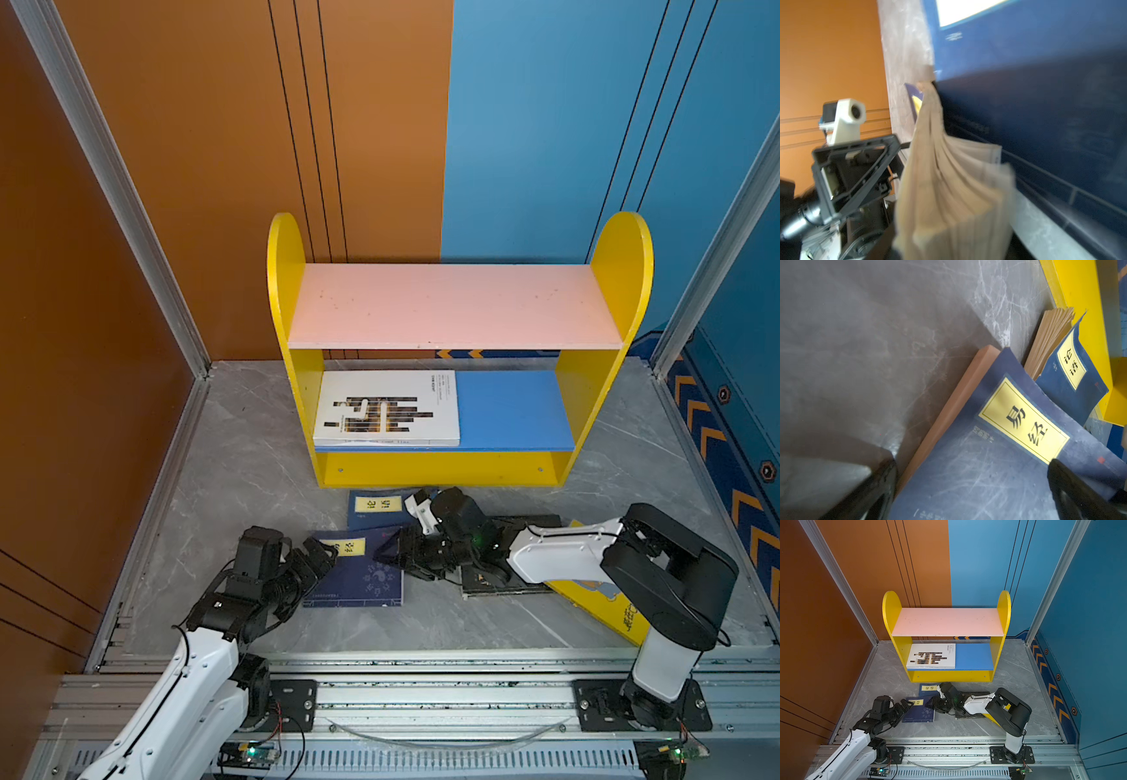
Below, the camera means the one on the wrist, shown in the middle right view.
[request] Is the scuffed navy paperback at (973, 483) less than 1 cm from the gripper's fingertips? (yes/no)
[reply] no
